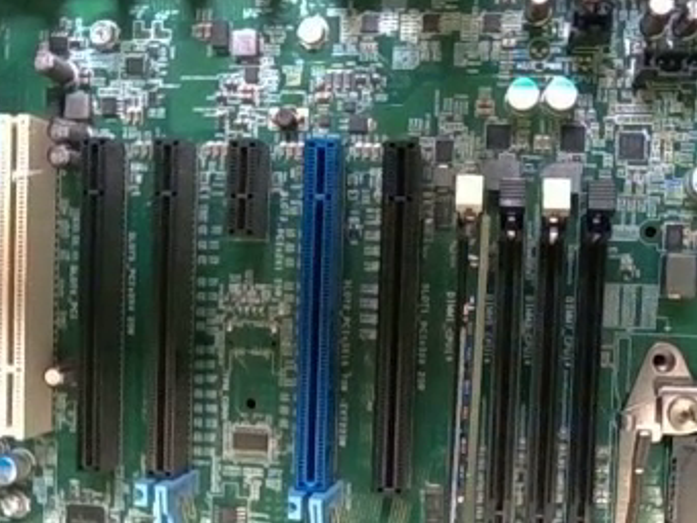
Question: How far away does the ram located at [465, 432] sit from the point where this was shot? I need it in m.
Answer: 0.204 meters

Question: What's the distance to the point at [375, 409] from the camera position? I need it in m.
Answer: 0.209 meters

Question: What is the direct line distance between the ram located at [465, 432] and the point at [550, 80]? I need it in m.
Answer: 0.093 meters

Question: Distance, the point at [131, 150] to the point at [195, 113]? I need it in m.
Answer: 0.020 meters

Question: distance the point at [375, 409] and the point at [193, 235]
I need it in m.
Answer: 0.068 meters

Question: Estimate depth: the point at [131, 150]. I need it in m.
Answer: 0.227 meters

